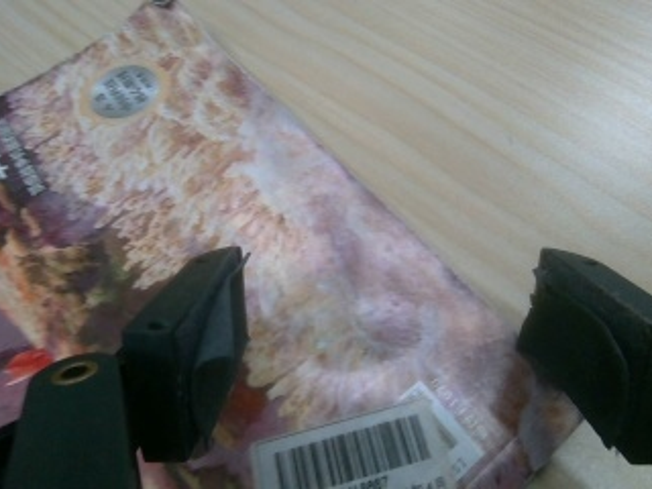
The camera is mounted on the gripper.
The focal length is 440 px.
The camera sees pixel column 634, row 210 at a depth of 0.124 m.
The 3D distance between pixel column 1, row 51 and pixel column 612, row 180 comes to 0.231 m.
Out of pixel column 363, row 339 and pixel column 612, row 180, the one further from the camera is pixel column 612, row 180.
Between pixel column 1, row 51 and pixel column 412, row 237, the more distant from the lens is pixel column 1, row 51.
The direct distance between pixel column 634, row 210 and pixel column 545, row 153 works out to 0.031 m.
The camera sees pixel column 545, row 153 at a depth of 0.136 m.
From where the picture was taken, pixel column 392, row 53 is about 0.164 m away.
